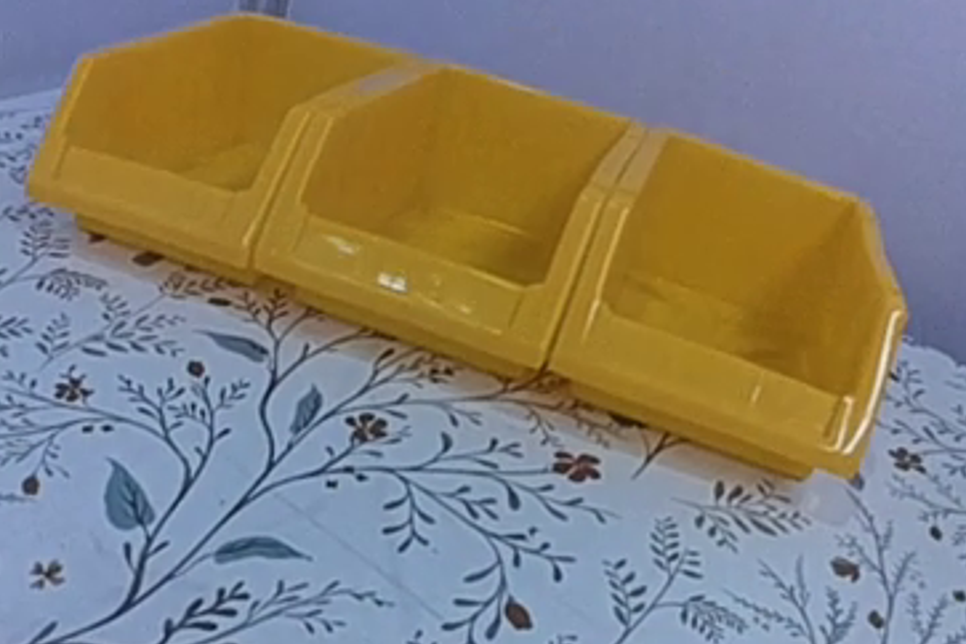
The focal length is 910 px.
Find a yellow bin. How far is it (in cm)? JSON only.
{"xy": [738, 307], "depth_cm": 46.3}
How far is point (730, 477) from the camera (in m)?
0.340
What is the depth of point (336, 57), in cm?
46.2
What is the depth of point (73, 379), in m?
0.291
